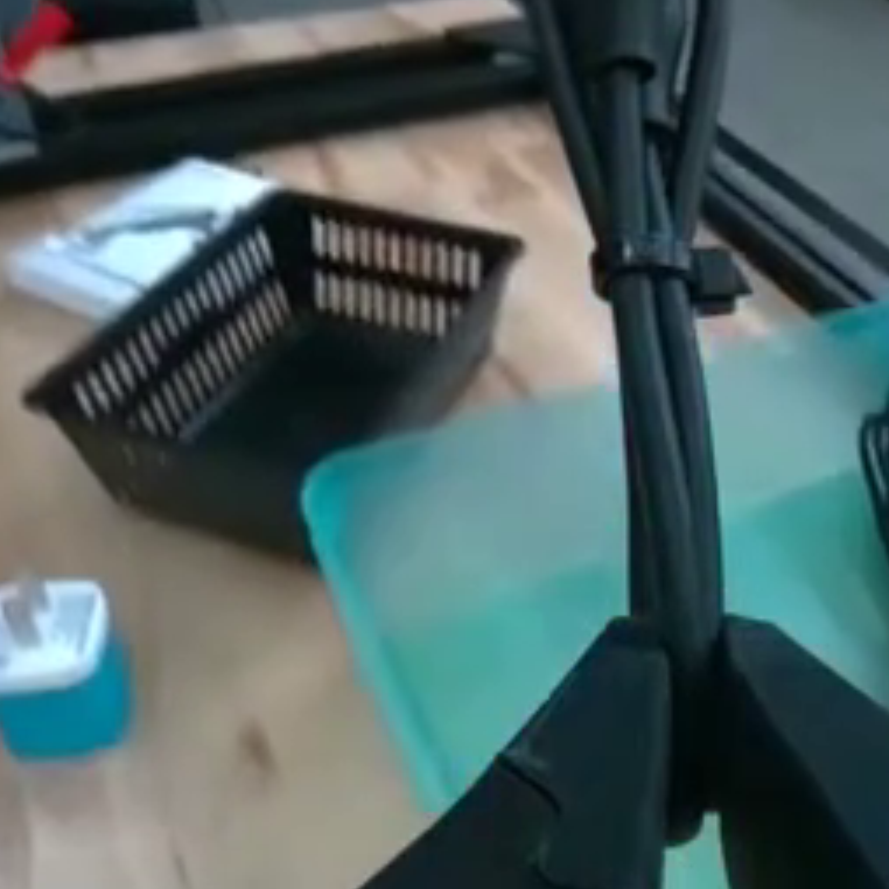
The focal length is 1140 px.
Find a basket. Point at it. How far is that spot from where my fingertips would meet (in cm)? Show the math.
Where the fingertips would meet: at (710, 673), depth ≈ 10.9 cm
Basket: at (299, 348), depth ≈ 46.2 cm
Ahead = object depth - fingertip depth = 46.2 - 10.9 = 35.3 cm
Right of the fingertips ≈ -13.3 cm
Down from the fingertips ≈ -7.2 cm
Distance = √(ahead² + right² + down²) = √(35.3² + (-13.3)² + (-7.2)²) = 38.4 cm
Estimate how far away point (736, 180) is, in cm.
55.5
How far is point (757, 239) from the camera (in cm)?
52.6
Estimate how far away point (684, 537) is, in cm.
10.5
